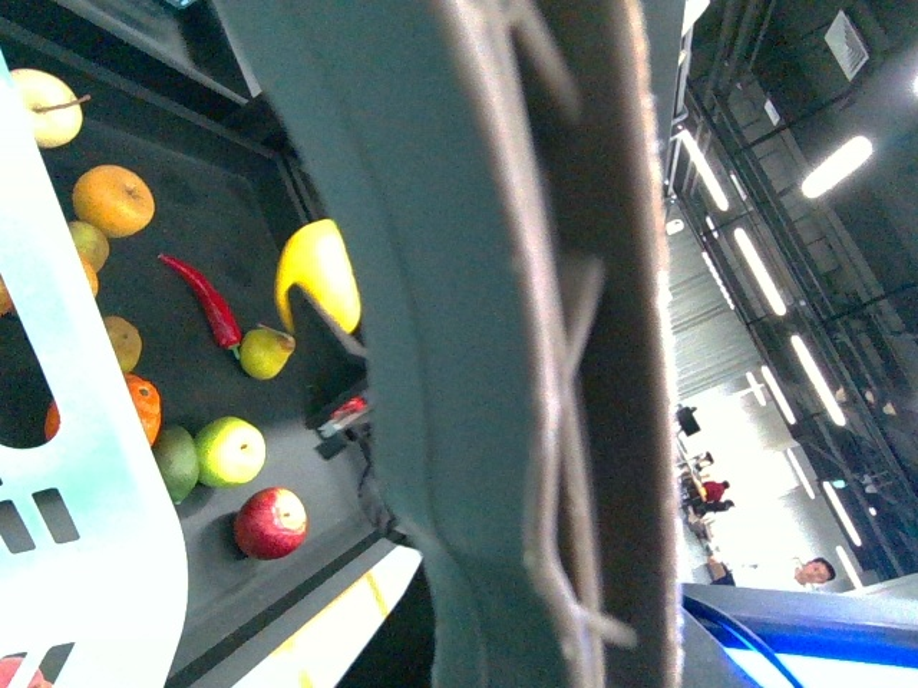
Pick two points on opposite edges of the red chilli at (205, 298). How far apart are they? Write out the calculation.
True size ≈ 13.5 cm
Edge pixels: (179, 260), (238, 346)
Size in the image = √((238 − 179)² + (346 − 260)²) = 104 px
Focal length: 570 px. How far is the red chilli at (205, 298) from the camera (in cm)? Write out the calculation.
Depth = focal length × true size / size in the image = 570 × 13.5 / 104 = 74.0 cm
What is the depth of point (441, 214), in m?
0.06
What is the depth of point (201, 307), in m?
0.76
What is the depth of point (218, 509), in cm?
65.3
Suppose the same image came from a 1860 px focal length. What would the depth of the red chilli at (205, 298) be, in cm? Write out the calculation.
Depth = focal length × true size / size in the image = 1860 × 13.5 / 104 = 241.4 cm
